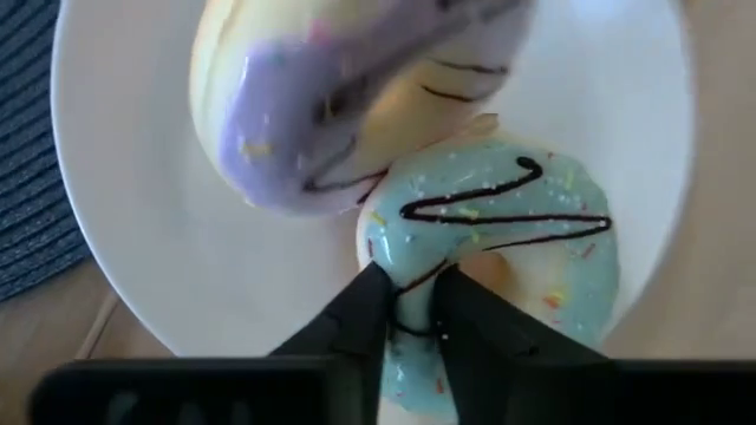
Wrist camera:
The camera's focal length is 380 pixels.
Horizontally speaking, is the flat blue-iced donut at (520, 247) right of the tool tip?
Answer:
Yep
